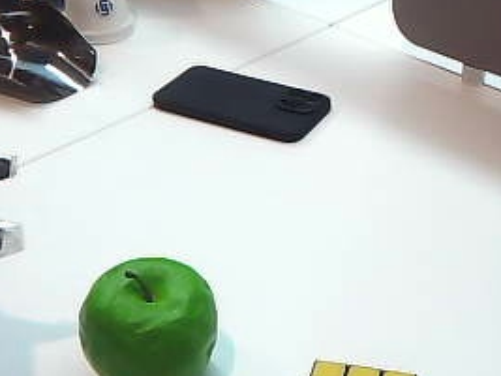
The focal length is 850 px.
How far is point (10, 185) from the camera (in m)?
0.718
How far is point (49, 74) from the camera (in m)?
0.836
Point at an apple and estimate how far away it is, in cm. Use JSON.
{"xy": [147, 318], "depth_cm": 48.4}
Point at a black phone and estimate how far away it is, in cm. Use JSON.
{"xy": [276, 111], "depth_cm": 79.5}
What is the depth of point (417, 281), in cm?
61.0
